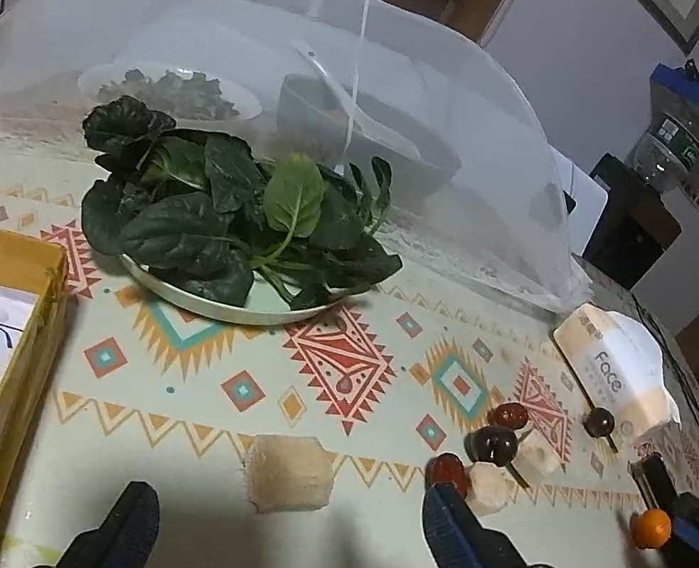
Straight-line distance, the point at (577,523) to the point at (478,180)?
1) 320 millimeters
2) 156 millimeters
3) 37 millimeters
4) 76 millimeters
1
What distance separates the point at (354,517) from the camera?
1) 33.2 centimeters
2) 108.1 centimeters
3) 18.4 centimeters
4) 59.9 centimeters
3
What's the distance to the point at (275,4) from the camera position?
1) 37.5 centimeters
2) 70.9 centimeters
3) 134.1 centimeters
1
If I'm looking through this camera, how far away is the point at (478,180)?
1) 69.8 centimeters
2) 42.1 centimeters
2
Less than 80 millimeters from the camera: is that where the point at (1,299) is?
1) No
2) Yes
1
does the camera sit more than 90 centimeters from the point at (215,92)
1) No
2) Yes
1
